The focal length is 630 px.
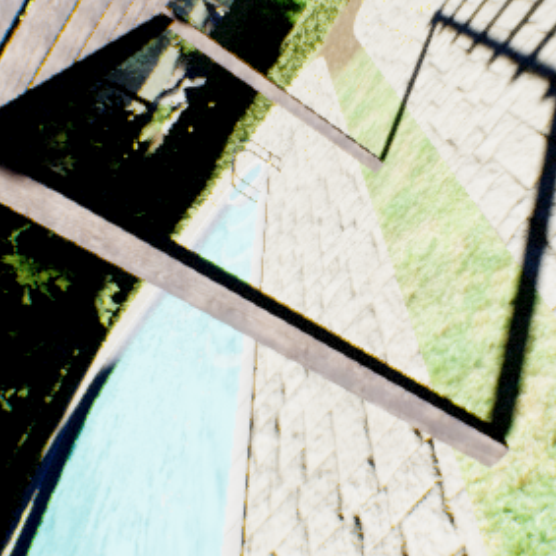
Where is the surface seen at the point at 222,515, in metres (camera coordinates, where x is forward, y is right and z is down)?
(12.59, -0.91, 4.39)

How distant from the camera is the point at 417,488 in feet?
12.9

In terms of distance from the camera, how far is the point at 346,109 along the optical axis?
10.8 m

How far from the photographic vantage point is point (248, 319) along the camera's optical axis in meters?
2.98

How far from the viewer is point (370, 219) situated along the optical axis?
6.98 m

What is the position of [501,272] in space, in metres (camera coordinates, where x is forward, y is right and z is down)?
(4.24, 1.58, -0.05)

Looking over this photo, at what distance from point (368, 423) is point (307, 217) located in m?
4.89

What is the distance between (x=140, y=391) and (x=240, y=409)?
1368 centimetres

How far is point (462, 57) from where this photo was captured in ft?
23.1

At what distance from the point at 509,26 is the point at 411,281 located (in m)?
3.19

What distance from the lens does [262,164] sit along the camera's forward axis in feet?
48.9

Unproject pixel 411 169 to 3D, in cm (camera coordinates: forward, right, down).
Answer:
(667, 149, -120)

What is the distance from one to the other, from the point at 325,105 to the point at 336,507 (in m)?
9.43

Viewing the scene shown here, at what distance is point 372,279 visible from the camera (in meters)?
6.09

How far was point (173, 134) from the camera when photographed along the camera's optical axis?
30.6 metres

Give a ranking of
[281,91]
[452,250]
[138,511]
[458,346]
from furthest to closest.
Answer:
1. [138,511]
2. [281,91]
3. [452,250]
4. [458,346]

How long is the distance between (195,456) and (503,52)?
11978 millimetres

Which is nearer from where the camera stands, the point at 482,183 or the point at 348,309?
the point at 482,183

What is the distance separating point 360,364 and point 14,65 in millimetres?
2272

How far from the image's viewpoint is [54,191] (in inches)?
106

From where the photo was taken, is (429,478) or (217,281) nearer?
(217,281)

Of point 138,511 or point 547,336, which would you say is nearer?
point 547,336

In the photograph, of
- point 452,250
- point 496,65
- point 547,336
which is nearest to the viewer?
point 547,336
